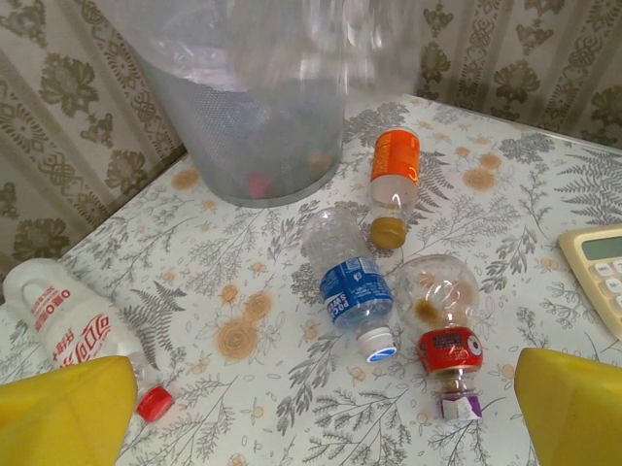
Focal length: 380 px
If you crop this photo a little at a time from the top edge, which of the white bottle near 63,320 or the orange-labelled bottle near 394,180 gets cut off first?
the orange-labelled bottle
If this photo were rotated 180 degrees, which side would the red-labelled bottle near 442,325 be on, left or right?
left
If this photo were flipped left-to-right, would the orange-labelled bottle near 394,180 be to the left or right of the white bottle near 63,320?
left
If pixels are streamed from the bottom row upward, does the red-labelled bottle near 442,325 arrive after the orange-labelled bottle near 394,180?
no
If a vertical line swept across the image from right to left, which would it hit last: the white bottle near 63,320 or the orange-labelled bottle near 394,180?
the white bottle
